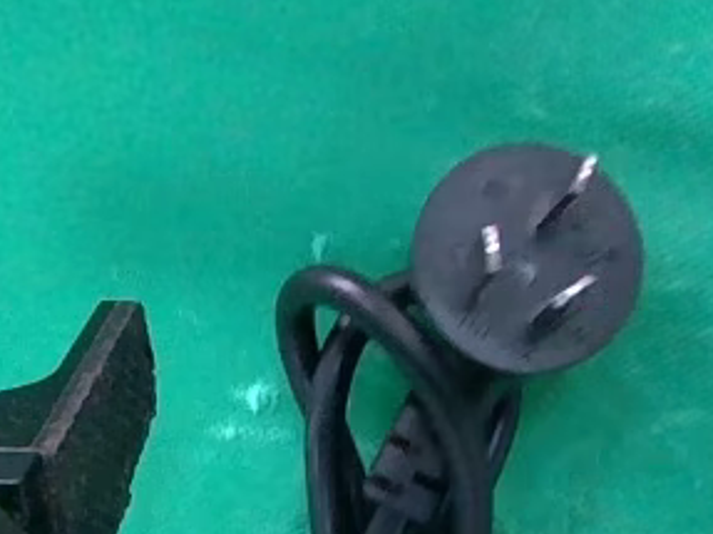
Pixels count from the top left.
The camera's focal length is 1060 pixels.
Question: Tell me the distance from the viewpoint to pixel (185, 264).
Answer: 8.2 inches

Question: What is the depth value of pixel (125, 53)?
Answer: 8.0 inches

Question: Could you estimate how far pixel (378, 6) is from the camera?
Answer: 7.8 inches

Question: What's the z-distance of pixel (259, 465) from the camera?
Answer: 8.3 inches

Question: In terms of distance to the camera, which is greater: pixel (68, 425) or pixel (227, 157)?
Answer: Pixel (227, 157)

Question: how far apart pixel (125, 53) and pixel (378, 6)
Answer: 1.9 inches

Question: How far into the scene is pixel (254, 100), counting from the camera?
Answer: 8.0 inches

